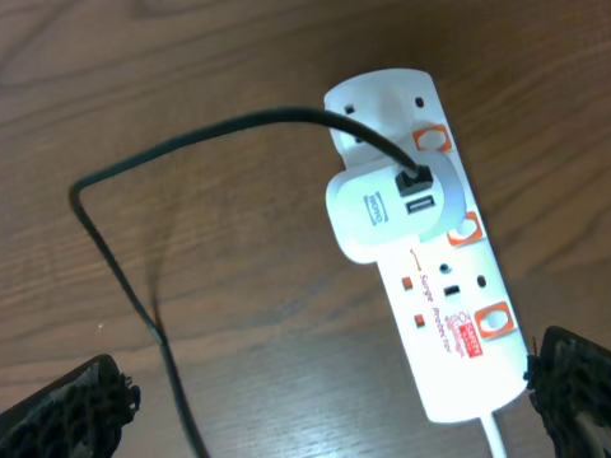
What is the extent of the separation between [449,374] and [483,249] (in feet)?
0.240

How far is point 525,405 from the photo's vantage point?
0.246 metres

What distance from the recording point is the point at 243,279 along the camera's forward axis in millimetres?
278

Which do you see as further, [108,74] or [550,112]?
[108,74]

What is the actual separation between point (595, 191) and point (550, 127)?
0.154 ft

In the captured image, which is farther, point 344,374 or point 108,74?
point 108,74

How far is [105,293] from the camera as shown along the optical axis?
29.4 centimetres

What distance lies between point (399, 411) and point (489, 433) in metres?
0.053

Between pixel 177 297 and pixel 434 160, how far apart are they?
0.623 ft

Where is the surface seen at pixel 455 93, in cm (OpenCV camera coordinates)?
(9.5, -8.6, 26.0)

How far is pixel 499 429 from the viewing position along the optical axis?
0.247m

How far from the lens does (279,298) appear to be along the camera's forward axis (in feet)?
0.896

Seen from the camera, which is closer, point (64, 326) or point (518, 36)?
point (518, 36)

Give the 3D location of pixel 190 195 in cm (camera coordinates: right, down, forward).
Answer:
(-7.9, -2.3, 28.6)

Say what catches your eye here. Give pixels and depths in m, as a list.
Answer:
- strip (446, 275): 0.233 m
- white adapter (381, 209): 0.208 m

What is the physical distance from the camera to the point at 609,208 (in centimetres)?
24.2

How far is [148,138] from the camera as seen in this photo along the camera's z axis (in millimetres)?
293

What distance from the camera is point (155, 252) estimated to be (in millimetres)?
289
